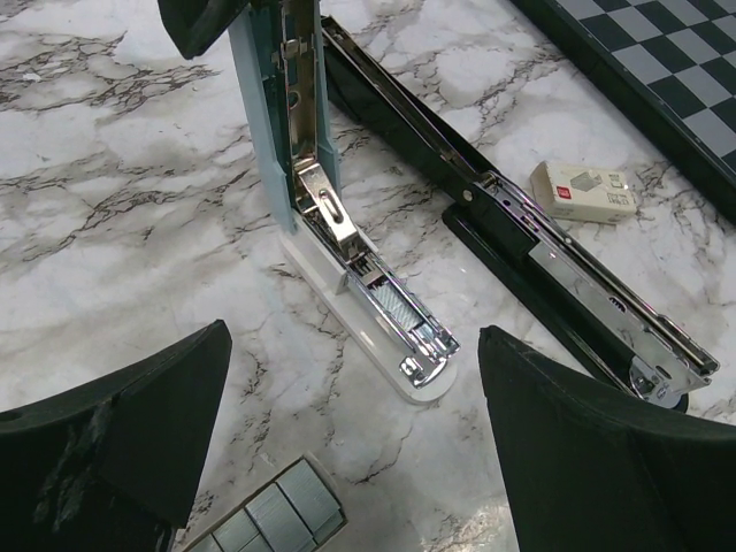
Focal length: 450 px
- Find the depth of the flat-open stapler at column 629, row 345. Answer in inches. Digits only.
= 8.2
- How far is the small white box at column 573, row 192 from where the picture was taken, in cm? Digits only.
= 25.4
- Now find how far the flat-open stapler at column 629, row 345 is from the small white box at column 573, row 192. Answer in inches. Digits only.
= 3.6
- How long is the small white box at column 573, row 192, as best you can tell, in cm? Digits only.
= 5.9
